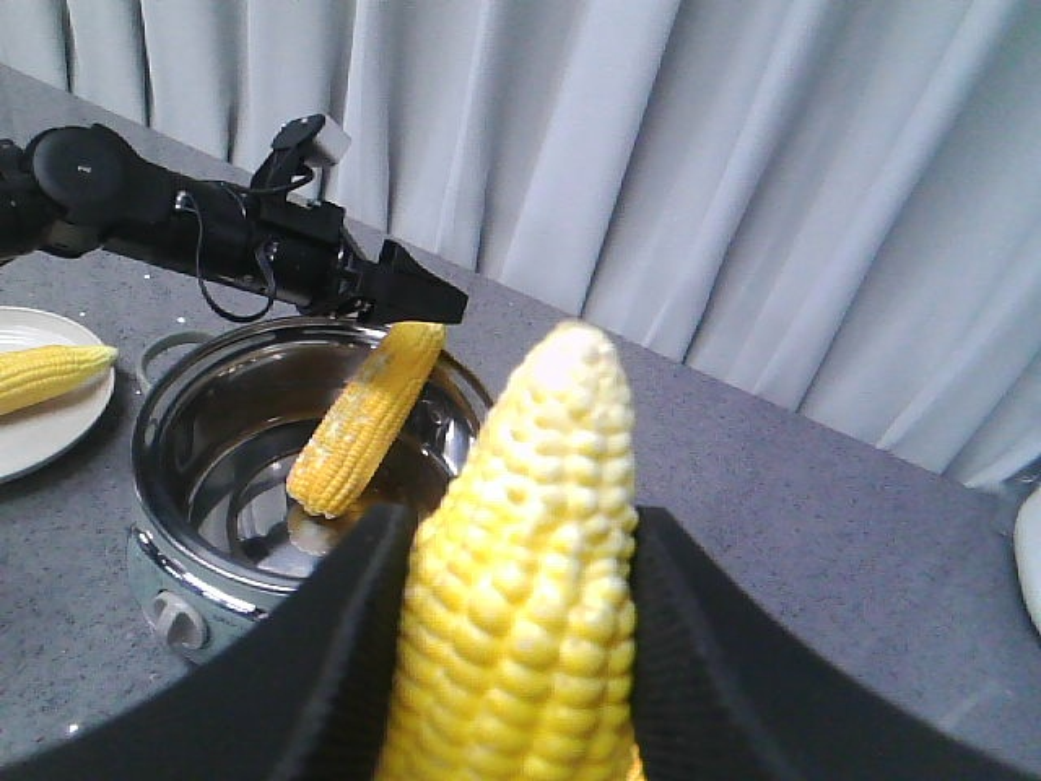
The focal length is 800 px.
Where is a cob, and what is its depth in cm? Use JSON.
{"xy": [38, 375], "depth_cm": 63.4}
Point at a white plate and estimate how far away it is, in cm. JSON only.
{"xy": [38, 431], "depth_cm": 63.9}
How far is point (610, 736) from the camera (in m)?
0.102
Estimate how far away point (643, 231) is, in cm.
82.3
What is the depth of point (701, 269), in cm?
79.3
